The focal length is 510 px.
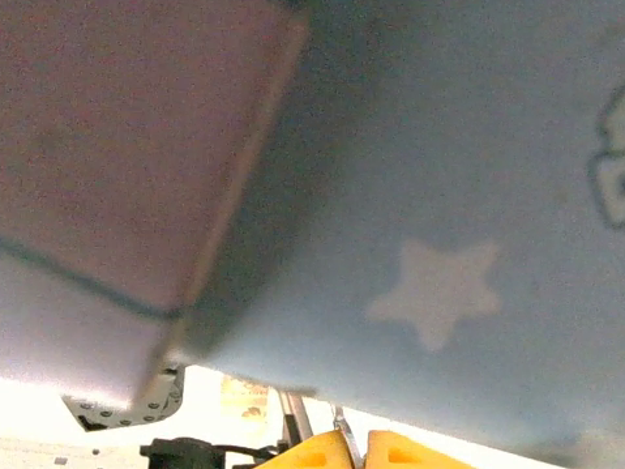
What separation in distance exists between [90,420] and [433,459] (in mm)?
262

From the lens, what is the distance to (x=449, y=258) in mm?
54

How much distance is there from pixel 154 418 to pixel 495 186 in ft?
0.899

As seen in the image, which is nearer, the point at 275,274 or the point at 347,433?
the point at 275,274

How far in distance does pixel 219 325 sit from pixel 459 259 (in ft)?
0.095

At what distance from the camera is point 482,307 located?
0.057 m

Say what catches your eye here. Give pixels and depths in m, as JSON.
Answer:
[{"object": "pastel tin", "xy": [489, 148], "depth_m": 0.050}]

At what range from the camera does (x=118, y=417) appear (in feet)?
0.929

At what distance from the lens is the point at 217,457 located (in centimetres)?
46.3

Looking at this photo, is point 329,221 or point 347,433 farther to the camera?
point 347,433

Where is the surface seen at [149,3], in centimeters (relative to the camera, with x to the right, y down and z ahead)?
(-1.4, -1.9, 4.5)

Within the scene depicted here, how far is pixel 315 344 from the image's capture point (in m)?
0.061

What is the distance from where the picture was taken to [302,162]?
2.01 inches

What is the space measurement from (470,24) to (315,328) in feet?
0.118

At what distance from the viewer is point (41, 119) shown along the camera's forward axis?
47 mm

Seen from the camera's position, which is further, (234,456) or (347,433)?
(234,456)

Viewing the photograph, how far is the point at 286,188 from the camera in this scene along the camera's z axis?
0.052 meters

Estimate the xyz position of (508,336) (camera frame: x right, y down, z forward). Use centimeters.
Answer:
(2.3, 1.2, 5.8)
